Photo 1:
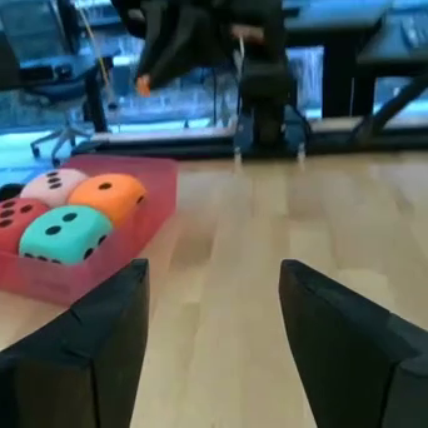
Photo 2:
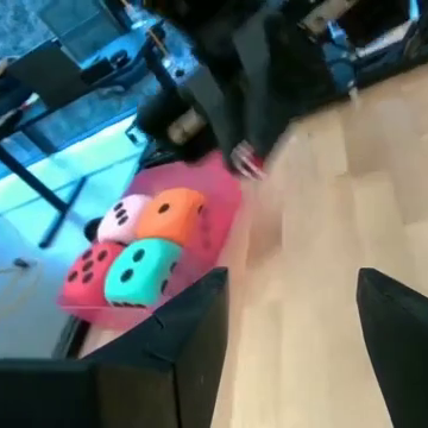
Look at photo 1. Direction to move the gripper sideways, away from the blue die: right.
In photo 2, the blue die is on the left.
